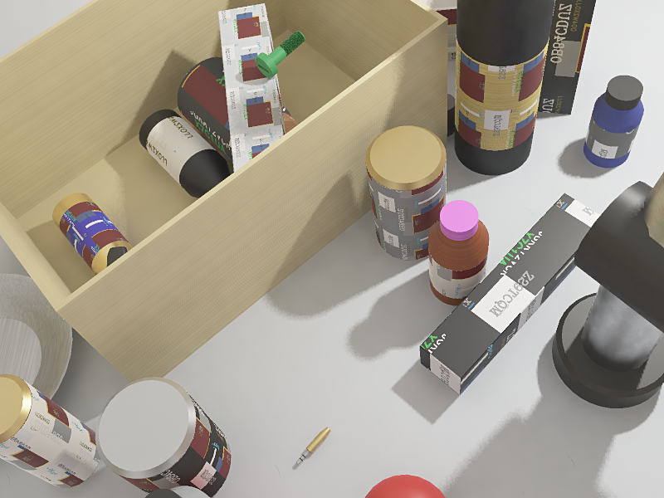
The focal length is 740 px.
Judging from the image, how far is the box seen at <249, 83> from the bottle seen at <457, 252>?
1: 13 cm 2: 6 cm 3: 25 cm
3: 25 cm
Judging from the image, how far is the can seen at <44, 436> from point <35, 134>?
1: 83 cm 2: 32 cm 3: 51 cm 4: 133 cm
2: 32 cm
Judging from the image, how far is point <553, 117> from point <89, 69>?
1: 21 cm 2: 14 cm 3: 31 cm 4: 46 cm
4: 46 cm
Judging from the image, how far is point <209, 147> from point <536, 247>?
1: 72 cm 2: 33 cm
2: 33 cm
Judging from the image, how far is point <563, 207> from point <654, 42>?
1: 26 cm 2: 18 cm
1: 26 cm
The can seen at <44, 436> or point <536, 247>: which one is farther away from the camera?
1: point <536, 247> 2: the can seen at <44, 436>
1: point <536, 247>
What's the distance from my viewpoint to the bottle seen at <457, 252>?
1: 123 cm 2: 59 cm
2: 59 cm
